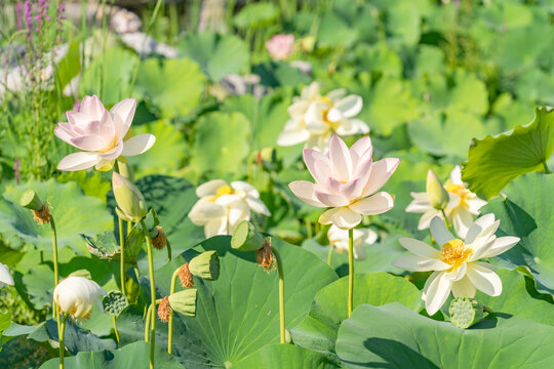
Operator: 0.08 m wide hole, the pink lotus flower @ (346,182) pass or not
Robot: no
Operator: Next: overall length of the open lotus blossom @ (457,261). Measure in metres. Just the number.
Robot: 0.21
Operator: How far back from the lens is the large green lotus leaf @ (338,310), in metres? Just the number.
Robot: 1.92
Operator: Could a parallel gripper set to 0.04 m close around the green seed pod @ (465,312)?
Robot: no
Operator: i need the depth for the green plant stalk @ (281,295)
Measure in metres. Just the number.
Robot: 1.80
